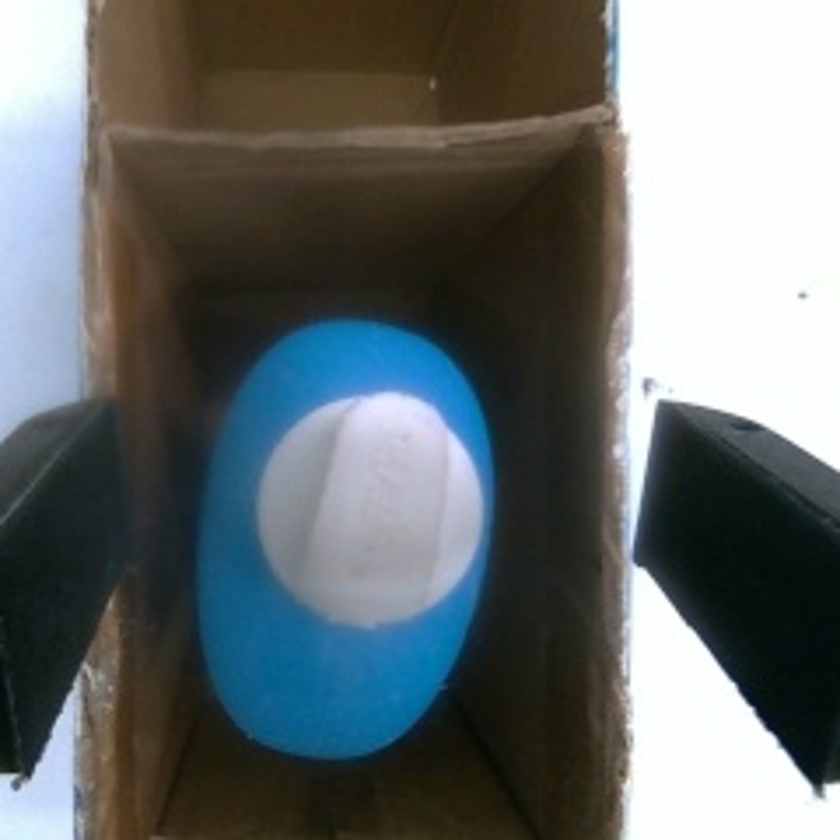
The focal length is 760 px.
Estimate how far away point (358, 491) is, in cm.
10.2
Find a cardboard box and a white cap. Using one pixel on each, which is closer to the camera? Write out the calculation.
Cardboard box: at (355, 166), depth: about 15.4 cm
White cap: at (365, 495), depth: about 10.2 cm
Comparison: 10.2 < 15.4
Closer: white cap
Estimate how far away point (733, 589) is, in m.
0.088
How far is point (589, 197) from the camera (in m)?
0.147
